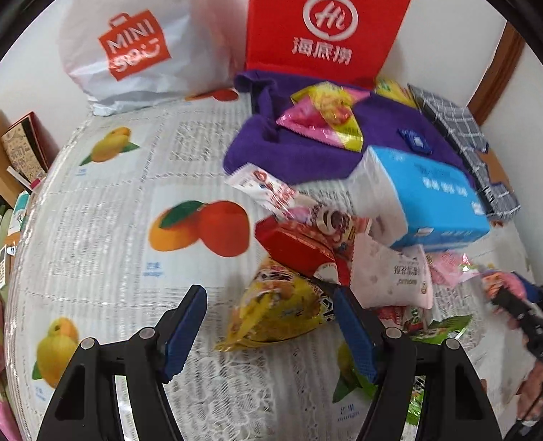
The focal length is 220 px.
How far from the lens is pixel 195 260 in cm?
15.3

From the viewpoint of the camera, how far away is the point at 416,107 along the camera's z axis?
35.6cm

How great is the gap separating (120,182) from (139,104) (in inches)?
6.42

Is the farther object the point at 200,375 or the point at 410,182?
the point at 410,182

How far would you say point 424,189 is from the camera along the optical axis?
14.7 centimetres

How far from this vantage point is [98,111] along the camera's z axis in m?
0.240

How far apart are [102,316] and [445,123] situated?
539 mm

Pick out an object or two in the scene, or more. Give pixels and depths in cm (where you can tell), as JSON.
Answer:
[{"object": "blue tissue pack", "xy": [428, 201], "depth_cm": 14.2}, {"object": "white MINISO bag", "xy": [140, 42]}, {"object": "purple towel", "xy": [292, 150], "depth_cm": 17.9}, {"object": "fruit-print tablecloth", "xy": [104, 254], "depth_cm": 14.1}, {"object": "red snack packet", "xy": [299, 248], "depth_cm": 13.0}, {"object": "pink-and-yellow candy packet", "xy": [328, 120], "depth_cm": 22.2}]

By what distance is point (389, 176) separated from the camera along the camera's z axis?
0.491ft

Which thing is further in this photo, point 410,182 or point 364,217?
point 364,217

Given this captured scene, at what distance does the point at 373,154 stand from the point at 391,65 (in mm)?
404

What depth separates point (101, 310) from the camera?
118 millimetres

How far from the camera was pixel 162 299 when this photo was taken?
13.3 centimetres

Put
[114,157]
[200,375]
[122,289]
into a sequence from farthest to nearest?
[114,157]
[122,289]
[200,375]

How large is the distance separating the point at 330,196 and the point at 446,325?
152mm

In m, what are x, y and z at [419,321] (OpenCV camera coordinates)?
(0.116, 0.078, 0.131)

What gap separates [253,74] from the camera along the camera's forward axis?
0.268 m

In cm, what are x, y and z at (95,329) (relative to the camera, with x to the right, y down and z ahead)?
(-13.0, 7.8, 10.8)
